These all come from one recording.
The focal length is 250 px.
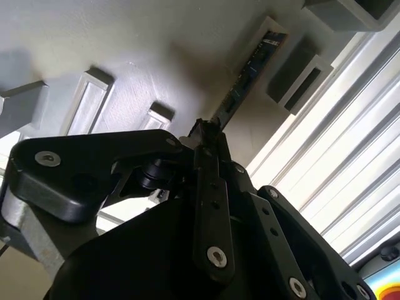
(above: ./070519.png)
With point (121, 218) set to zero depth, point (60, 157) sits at -159 mm.
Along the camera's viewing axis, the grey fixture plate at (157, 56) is 161 mm out.
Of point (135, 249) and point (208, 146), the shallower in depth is point (135, 249).
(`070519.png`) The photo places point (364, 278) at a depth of 239 mm.
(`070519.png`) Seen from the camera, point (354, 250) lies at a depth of 254 mm.
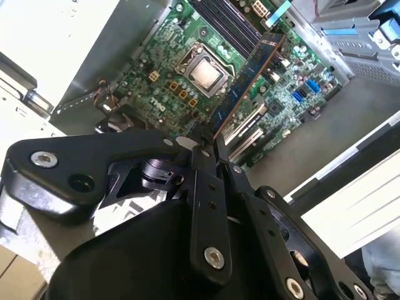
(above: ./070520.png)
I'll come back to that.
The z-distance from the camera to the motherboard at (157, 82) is 365 mm.
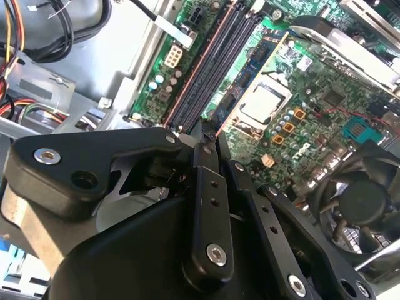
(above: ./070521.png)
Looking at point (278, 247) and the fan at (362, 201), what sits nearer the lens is point (278, 247).
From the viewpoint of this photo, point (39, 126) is 269 mm away.
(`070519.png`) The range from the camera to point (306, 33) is 155 mm.
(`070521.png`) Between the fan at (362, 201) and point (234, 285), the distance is 208 mm.
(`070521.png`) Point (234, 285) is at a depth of 66 mm.
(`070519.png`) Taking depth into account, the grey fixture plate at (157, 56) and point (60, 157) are 109 mm apart.
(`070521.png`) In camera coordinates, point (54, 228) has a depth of 63 mm.
